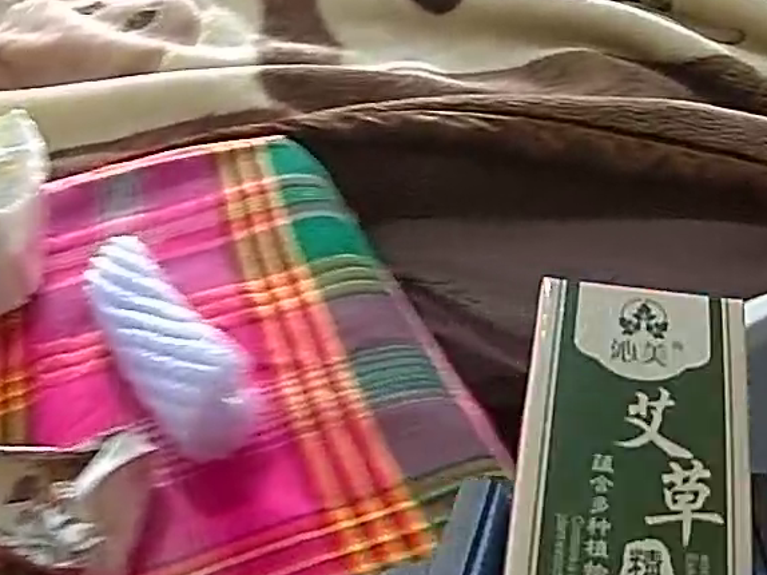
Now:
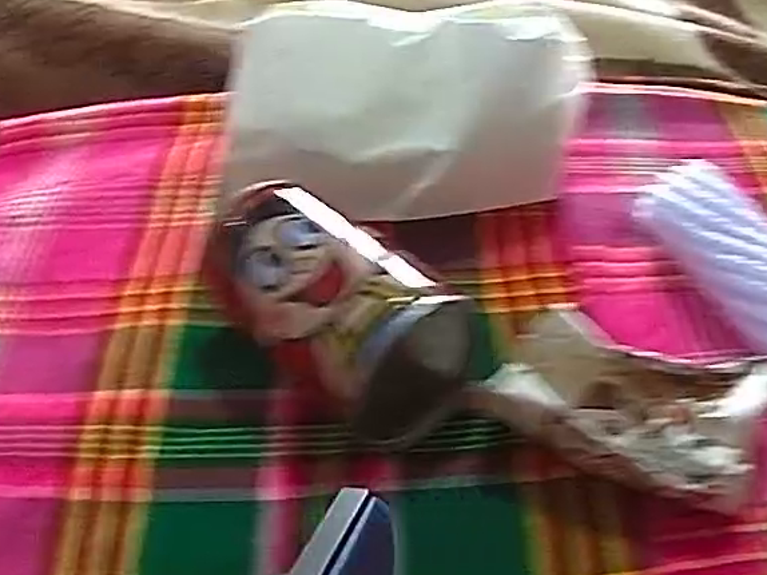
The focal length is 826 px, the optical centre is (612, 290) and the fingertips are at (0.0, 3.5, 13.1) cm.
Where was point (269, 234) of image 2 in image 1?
out of view
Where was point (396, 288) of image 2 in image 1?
out of view
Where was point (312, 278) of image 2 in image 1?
out of view
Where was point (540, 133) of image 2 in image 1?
out of view
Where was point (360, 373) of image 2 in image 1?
out of view
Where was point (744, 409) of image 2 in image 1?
[89, 486]
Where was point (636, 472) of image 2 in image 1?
[23, 558]
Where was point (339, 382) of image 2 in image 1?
out of view
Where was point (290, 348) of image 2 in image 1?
out of view
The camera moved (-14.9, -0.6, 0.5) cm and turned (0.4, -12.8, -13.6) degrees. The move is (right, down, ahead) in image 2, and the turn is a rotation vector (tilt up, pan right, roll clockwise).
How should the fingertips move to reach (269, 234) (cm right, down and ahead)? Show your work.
In image 1: out of view, so can't triangulate
Depth by eye ≈ 22.5 cm
Right of the camera ≈ -10.0 cm
Down from the camera ≈ -1.6 cm
Offset = (right, down, depth) - fingertips = (-10.0, -1.6, 22.5) - (0.0, 3.5, 13.1) = (-10.0, -5.1, 9.4) cm
Between the fingers? no
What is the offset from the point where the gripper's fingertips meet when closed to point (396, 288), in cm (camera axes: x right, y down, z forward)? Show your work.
In image 1: out of view, so can't triangulate
Depth by eye ≈ 21.4 cm
Right of the camera = (x - centre x) · depth / focal length = (396 - 612) · 21.4 / 826 = -5.6 cm
Down from the camera = (y - centre y) · depth / focal length = (288 - 290) · 21.4 / 826 = -0.1 cm
Offset = (right, down, depth) - fingertips = (-5.6, -0.1, 21.4) - (0.0, 3.5, 13.1) = (-5.6, -3.6, 8.3) cm
Between the fingers? no
